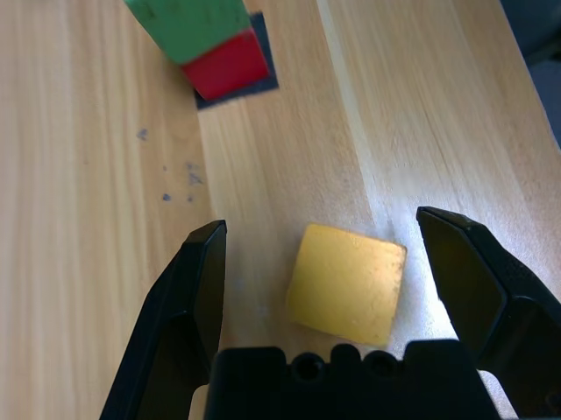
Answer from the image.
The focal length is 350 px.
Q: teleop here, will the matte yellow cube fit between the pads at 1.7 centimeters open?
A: no
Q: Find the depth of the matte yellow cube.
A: It's roughly 13.1 centimeters from the lens.
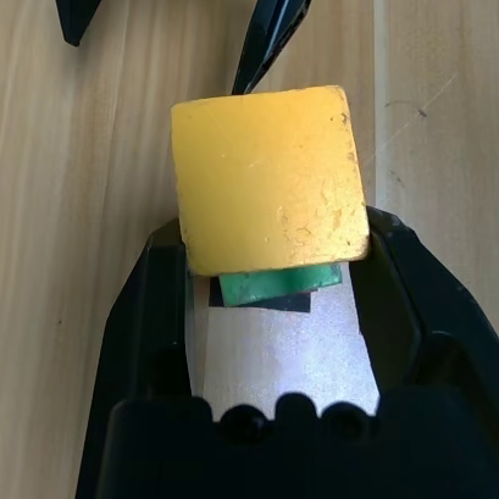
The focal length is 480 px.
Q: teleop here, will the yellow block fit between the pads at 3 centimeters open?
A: no
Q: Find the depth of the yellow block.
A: It's roughly 11.2 centimeters from the lens.
